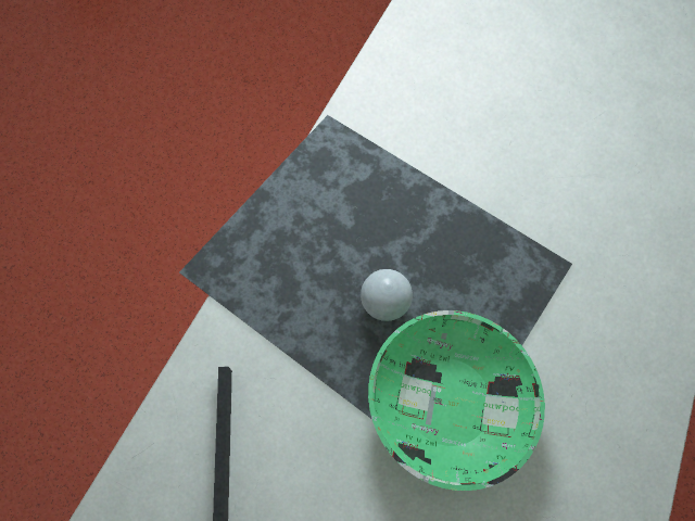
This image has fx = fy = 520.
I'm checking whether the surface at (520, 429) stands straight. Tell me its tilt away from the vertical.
40°
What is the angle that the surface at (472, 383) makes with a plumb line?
90°
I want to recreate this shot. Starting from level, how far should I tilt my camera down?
67°
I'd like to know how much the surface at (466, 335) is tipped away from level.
45°
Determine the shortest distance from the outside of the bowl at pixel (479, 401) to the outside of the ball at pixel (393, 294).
0.6 inches
